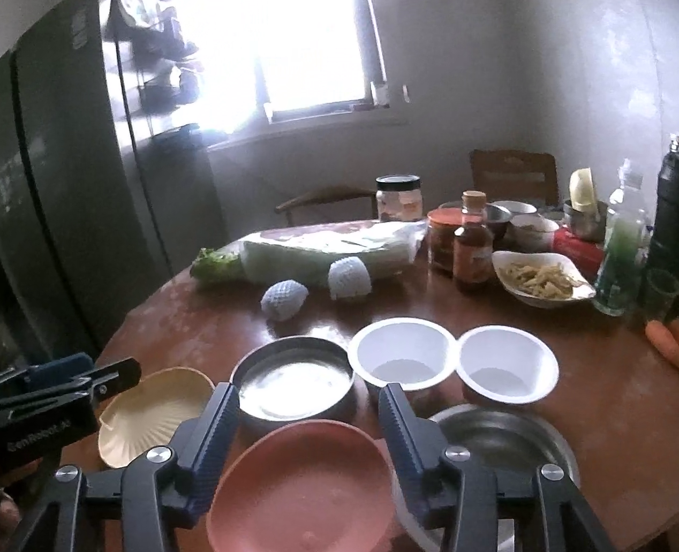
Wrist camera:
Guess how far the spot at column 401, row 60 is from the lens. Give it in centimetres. 122.7 centimetres
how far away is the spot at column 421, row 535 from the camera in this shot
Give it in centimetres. 15.6 centimetres
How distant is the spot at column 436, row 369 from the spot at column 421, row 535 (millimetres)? 197 millimetres
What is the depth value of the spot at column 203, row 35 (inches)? 48.7 inches
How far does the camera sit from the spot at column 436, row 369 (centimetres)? 33.6 centimetres
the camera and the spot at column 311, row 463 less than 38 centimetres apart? yes
